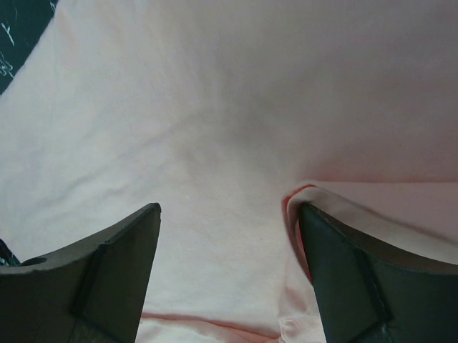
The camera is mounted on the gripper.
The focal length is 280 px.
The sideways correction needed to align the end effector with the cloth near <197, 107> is 1.8 cm to the left.
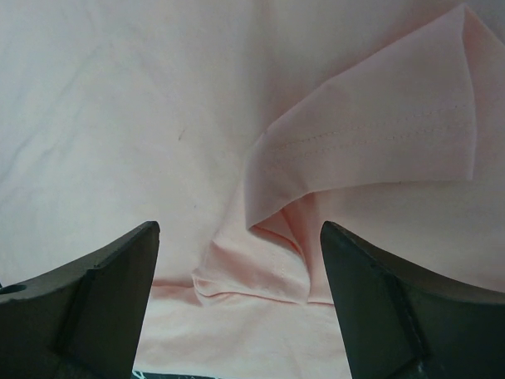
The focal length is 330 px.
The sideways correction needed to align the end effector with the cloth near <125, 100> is 7.2 cm to the left.
